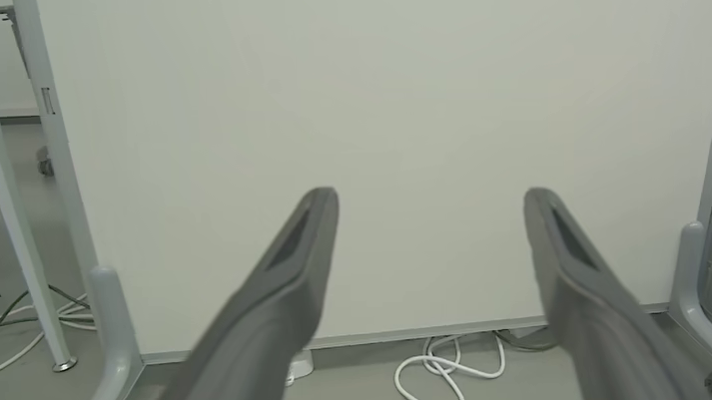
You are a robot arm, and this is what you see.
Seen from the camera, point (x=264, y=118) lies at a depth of 28.0 inches.
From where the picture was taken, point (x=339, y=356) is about 36.4 inches away.
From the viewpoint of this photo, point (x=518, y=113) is 27.4 inches away.
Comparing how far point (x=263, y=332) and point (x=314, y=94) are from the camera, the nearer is point (x=263, y=332).
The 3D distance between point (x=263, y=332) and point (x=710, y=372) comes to 35.5 inches.
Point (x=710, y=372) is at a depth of 28.0 inches.
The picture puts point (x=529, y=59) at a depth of 26.1 inches.
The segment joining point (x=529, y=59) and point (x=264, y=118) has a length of 15.3 inches.
